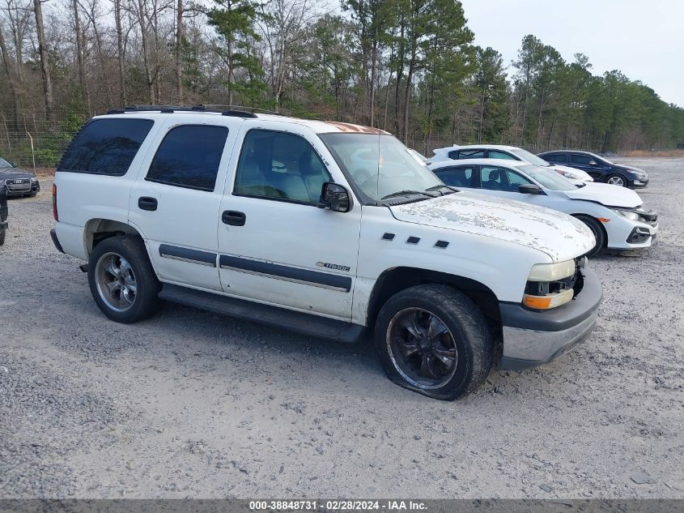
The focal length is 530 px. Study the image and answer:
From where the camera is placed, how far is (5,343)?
468 centimetres

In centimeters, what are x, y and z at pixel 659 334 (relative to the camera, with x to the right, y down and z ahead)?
(308, 76, 519)

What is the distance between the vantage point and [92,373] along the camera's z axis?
4156 millimetres

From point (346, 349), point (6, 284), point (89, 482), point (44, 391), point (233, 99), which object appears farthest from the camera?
point (233, 99)

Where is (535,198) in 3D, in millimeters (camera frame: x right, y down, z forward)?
(3308, -983, 9125)

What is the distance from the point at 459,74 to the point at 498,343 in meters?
42.7

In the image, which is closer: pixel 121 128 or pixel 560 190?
pixel 121 128

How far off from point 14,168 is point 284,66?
80.2ft

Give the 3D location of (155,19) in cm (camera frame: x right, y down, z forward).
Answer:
(-1046, -1328, 2997)

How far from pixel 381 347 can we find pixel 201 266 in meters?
1.76

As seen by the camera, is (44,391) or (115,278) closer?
(44,391)

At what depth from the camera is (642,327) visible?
17.6 ft

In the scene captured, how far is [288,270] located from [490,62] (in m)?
64.7

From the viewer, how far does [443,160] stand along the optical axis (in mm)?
12977

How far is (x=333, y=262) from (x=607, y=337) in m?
2.91

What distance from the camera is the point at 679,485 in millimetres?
2947

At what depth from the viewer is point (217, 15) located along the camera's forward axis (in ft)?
94.6

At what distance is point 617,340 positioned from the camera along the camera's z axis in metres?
5.02

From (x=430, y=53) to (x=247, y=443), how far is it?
4395cm

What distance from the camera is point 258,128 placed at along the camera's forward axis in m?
4.48

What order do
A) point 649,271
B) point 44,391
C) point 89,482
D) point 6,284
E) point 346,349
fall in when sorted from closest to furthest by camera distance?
point 89,482 < point 44,391 < point 346,349 < point 6,284 < point 649,271

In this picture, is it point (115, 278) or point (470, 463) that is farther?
point (115, 278)

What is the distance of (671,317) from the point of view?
566 cm
